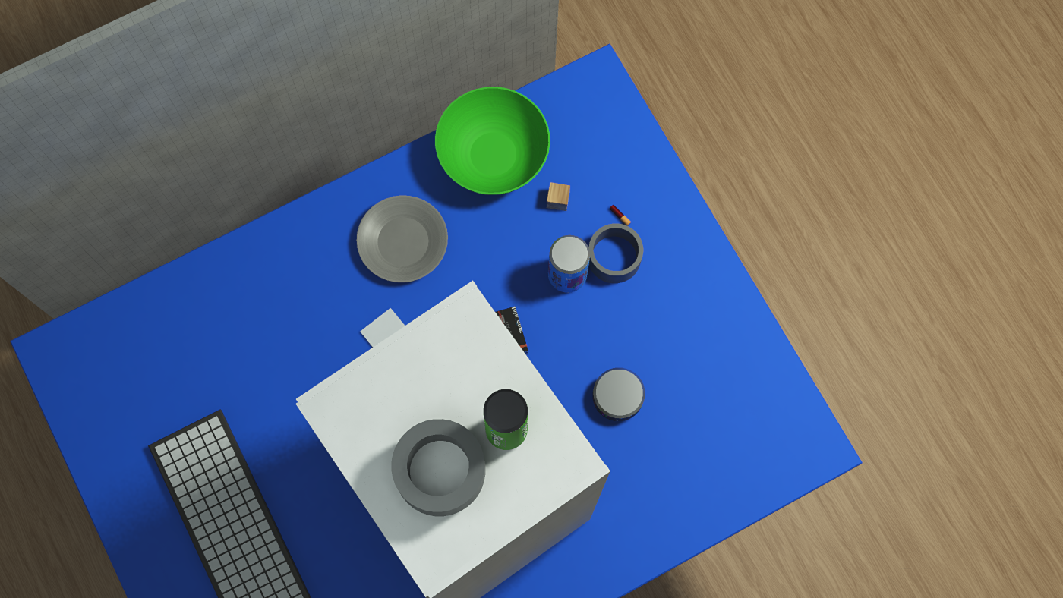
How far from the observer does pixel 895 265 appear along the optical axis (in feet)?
10.476

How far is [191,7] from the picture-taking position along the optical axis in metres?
2.134

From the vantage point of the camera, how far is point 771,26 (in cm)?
334.4

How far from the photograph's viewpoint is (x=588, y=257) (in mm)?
2309

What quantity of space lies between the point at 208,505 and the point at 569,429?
30.29 inches

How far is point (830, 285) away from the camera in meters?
3.180

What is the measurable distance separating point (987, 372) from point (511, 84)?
1215 mm

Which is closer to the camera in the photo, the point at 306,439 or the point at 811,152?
the point at 306,439

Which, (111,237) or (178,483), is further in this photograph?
(111,237)

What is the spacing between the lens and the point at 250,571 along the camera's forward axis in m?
2.275

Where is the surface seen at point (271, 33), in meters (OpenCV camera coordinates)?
(-0.423, -0.432, 2.323)

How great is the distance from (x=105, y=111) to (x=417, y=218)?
0.537 metres

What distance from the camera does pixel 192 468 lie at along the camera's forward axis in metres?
2.318

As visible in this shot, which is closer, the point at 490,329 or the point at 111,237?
the point at 490,329

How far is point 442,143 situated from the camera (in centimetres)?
243.8

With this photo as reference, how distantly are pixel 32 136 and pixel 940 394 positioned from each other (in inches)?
76.67

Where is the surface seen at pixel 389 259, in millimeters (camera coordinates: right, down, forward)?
(-241, -66, 2426)
